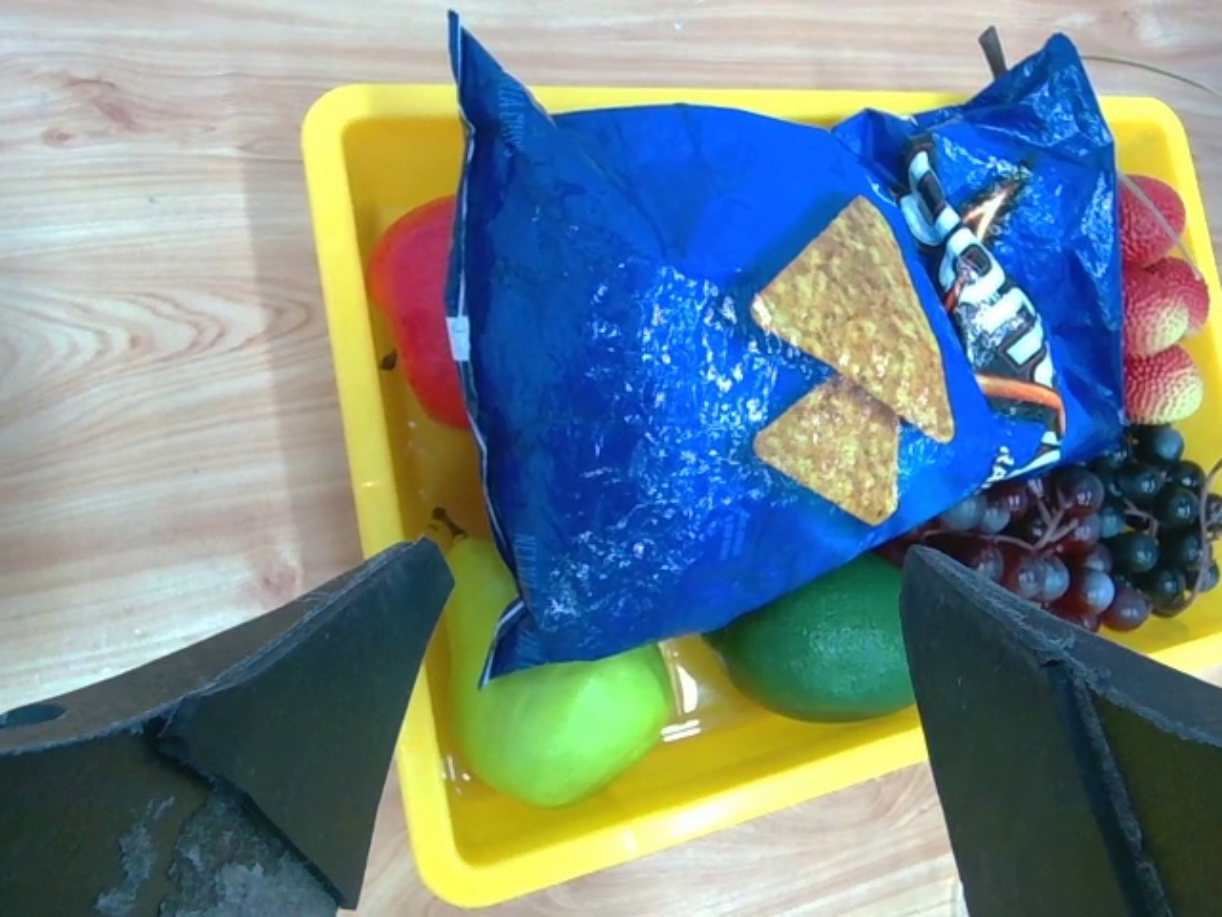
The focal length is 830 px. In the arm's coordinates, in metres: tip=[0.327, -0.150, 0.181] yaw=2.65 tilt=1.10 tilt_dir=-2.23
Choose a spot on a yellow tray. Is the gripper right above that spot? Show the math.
Yellow tray: pixel (741, 763)
Going straight down, the gripper lands at: (577, 580)
Offset right in the image ≈ 0.072 m
Offset up in the image ≈ -0.058 m
Image right, in the arm's axes = (cos(yaw), sin(yaw)) = (cos(2.65), sin(2.65)) = (-0.882, 0.472)
Image up, in the arm's axes = (-sin(yaw), cos(yaw)) = (-0.472, -0.882)
Move = offset right * image right + offset up * image up = 0.072 * (-0.882, 0.472) + (-0.058) * (-0.472, -0.882) = (-0.036, 0.085) m
New position = tip + move = (0.327, -0.150) + (-0.036, 0.085) = (0.291, -0.065) m
Length of the move = sqrt((-0.036)^2 + 0.085^2) = 0.092 m
Lined up (within 0.02 m)? 0.092 >= 0.02, so no
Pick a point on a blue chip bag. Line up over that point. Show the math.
Blue chip bag: pixel (787, 314)
Going straight down, the gripper lands at: (577, 580)
Offset right in the image ≈ 0.048 m
Offset up in the image ≈ 0.069 m
Image right, in the arm's axes = (cos(yaw), sin(yaw)) = (cos(2.65), sin(2.65)) = (-0.882, 0.472)
Image up, in the arm's axes = (-sin(yaw), cos(yaw)) = (-0.472, -0.882)
Move = offset right * image right + offset up * image up = 0.048 * (-0.882, 0.472) + 0.069 * (-0.472, -0.882) = (-0.075, -0.038) m
New position = tip + move = (0.327, -0.150) + (-0.075, -0.038) = (0.252, -0.188) m
Length of the move = sqrt((-0.075)^2 + (-0.038)^2) = 0.084 m
Lined up before the move (within 0.02 m)? 0.084 >= 0.02, so no
